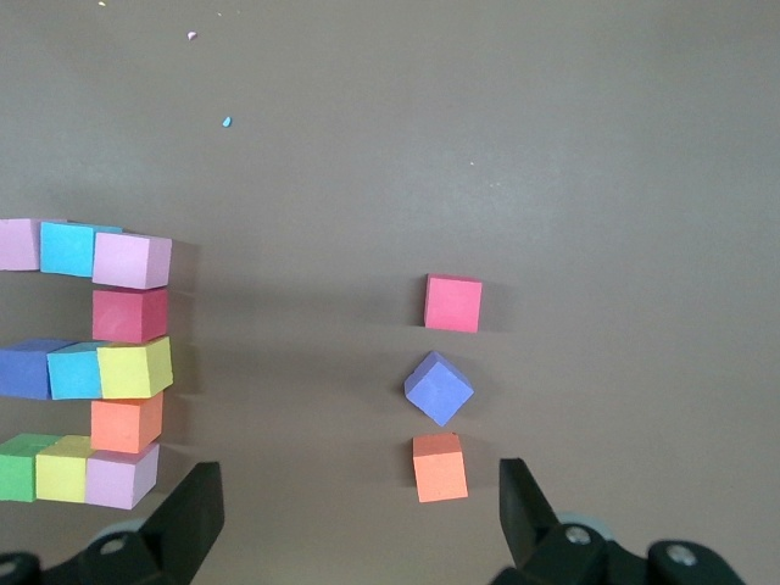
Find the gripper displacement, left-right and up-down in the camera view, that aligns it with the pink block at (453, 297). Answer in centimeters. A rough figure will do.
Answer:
Right by 8 centimeters, up by 1 centimeter.
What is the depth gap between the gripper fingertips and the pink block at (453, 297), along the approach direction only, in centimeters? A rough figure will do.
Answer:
Approximately 38 centimeters.
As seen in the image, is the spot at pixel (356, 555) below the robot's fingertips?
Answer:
Yes.
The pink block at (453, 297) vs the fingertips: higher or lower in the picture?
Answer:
The pink block at (453, 297) is higher in the picture.
